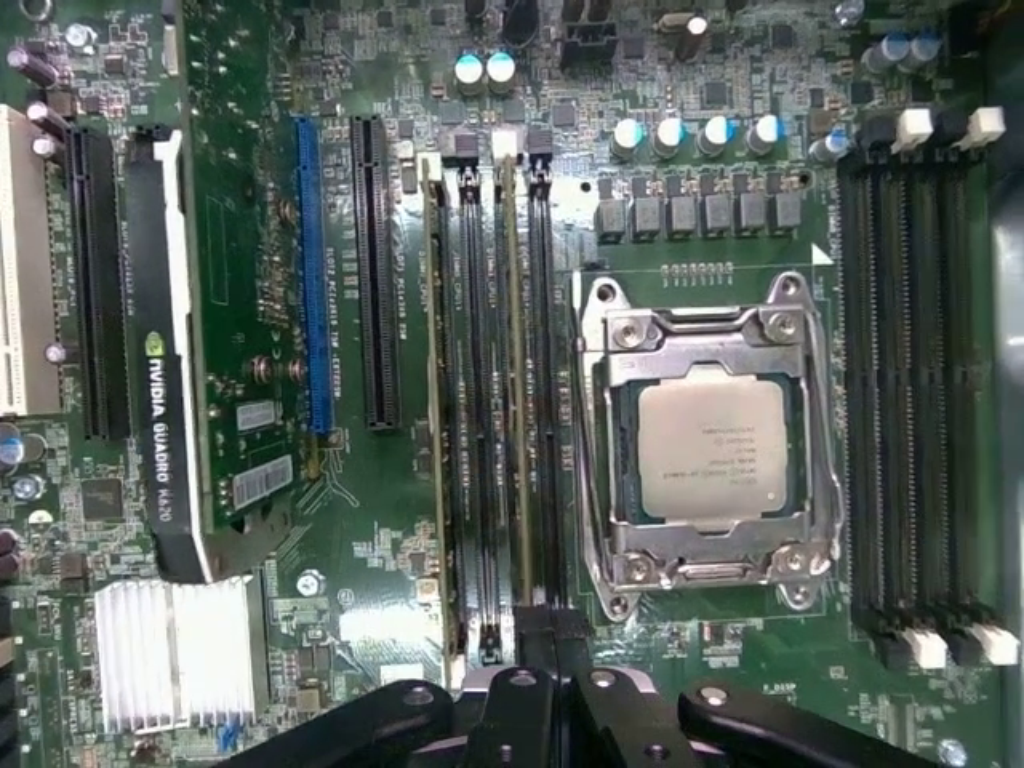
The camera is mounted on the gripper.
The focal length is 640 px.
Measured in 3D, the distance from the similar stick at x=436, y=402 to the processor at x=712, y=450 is 8.1cm.
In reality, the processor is 4.4cm wide.
